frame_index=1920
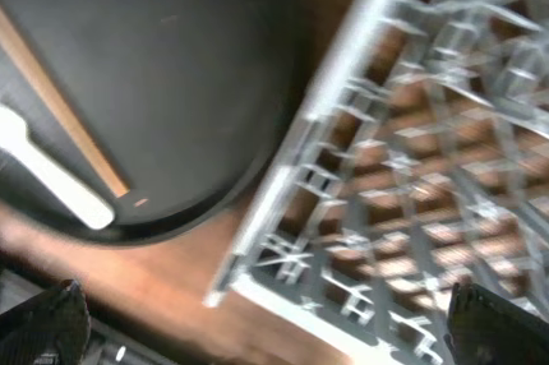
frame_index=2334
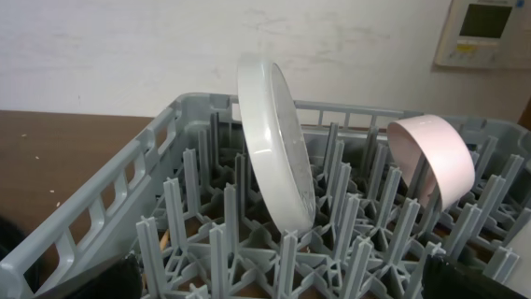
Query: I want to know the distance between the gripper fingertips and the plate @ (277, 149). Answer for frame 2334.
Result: 133 mm
